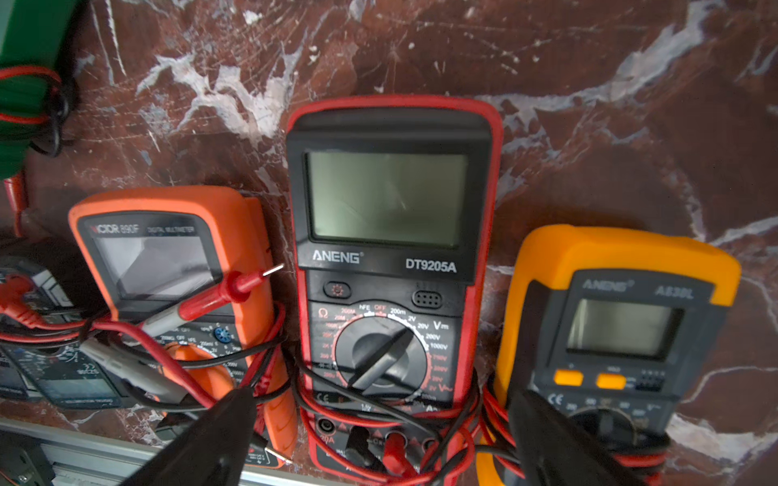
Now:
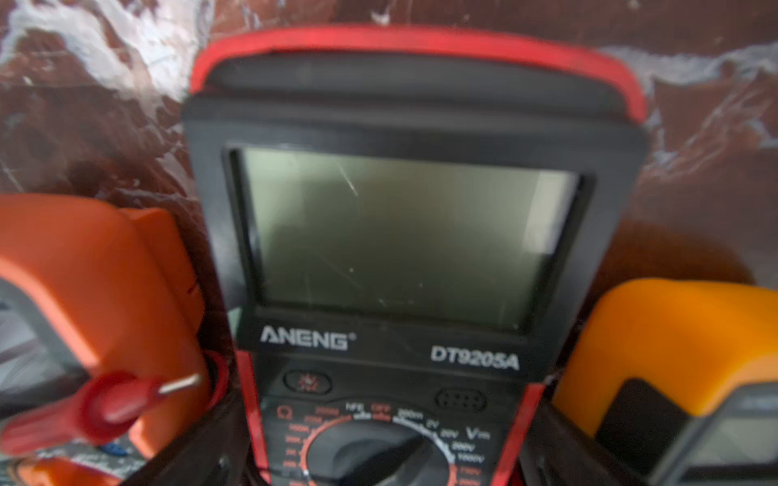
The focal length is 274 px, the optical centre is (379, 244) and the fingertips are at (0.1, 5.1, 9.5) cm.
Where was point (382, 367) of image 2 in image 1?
[379, 274]
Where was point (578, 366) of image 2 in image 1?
[512, 289]
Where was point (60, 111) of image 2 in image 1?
[207, 147]
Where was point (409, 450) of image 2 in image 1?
[398, 337]
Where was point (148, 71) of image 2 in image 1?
[256, 123]
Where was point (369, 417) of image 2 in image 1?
[373, 314]
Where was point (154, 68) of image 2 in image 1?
[259, 121]
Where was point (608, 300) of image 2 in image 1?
[525, 242]
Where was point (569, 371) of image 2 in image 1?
[510, 294]
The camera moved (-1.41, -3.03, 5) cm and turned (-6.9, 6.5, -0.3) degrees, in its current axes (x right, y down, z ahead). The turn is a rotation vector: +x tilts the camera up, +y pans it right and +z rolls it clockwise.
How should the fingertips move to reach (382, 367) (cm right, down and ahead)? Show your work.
Same point in image 1: (379, 274)
Lens distortion: small
Corrected for the turn = (379, 274) rotated by (6.9, -6.5, 0.3) degrees = (348, 241)
Shift in y = 241 - 367 = -126 px
Pixels from centre = 241 - 244 = -3 px
Depth = (focal length · move down - pixels from centre · move ahead) / shift = (274 · (-3.03) - (-3) · 5) / (-126) = (-830.22 - (-15)) / (-126) = -815.22 / (-126) = 6.5 cm
Right of the camera ≈ 0.1 cm
Down from the camera ≈ 2.7 cm
Offset = (right, down, depth) - fingertips = (0.1, 2.7, 6.5) - (0.1, 5.1, 9.5) = (0.0, -2.4, -3.0) cm
Would closing now pinch that exact spot? no
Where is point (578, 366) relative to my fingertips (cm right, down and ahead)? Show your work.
Same point in image 1: (512, 289)
Lens distortion: small
Corrected for the turn = (512, 289) rotated by (6.9, -6.5, 0.3) degrees = (474, 255)
Shift in y = 255 - 366 = -111 px
Pixels from centre = 255 - 244 = 11 px
Depth = (focal length · move down - pixels from centre · move ahead) / shift = (274 · (-3.03) - 11 · 5) / (-111) = (-830.22 - 55) / (-111) = -885.22 / (-111) = 8.0 cm
Right of the camera ≈ 5.8 cm
Down from the camera ≈ 3.3 cm
Offset = (right, down, depth) - fingertips = (5.8, 3.3, 8.0) - (0.1, 5.1, 9.5) = (5.7, -1.8, -1.5) cm
Would closing now pinch that exact spot? no
